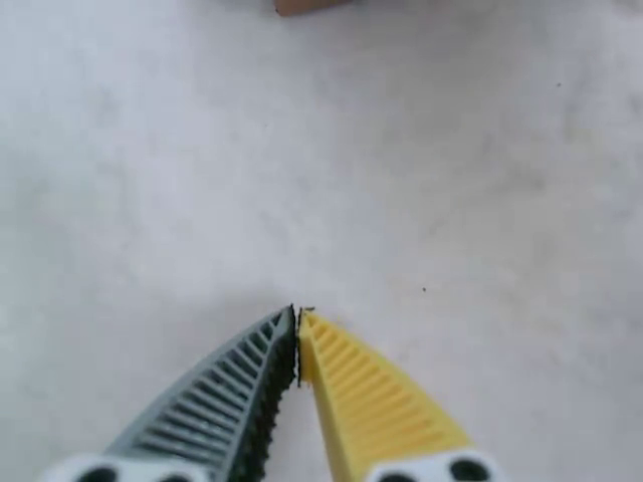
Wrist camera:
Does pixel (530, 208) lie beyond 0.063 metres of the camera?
Yep.
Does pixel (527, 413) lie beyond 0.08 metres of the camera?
Yep.
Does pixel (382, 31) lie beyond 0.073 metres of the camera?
Yep.
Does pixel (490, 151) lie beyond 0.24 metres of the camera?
Nope.
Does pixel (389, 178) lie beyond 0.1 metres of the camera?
Yep.
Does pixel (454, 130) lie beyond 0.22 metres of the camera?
Nope.
